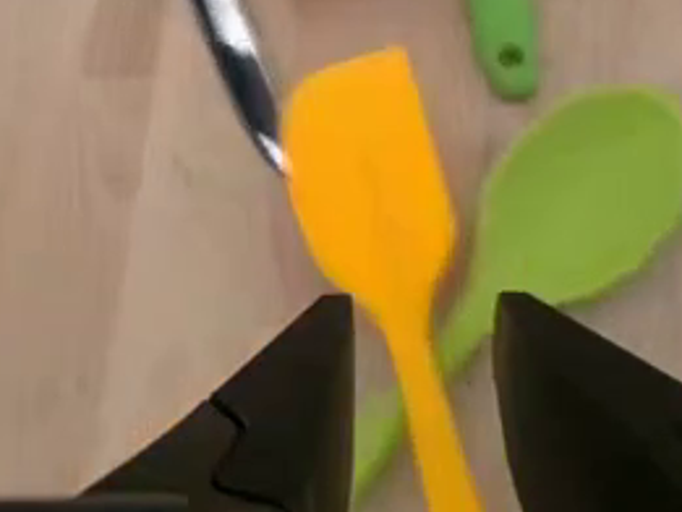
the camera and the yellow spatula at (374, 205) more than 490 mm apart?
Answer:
Nope.
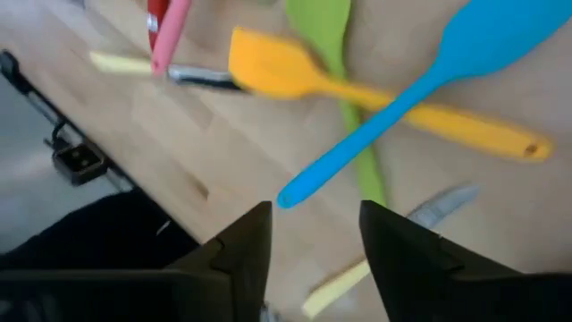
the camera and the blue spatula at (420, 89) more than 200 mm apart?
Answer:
Nope.
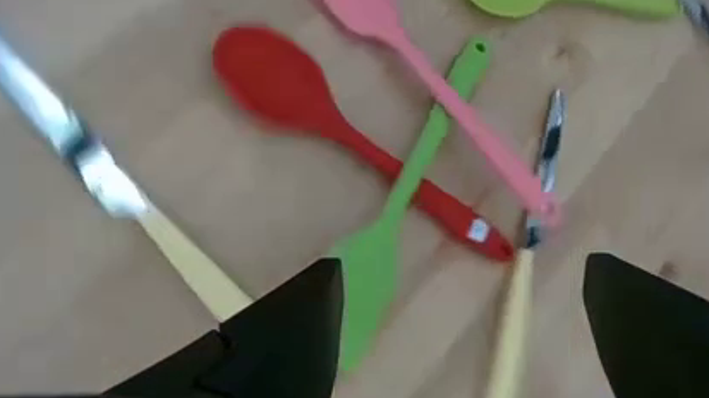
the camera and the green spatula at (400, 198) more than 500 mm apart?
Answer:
Nope.
